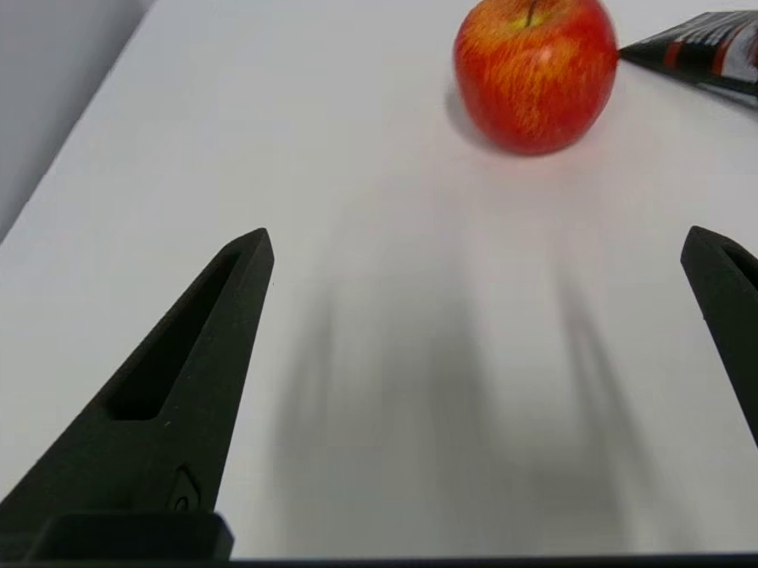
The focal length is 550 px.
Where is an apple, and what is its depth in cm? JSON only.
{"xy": [535, 41], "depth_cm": 24.5}
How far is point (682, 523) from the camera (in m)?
0.17
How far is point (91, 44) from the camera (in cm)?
45.5
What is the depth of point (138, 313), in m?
0.26
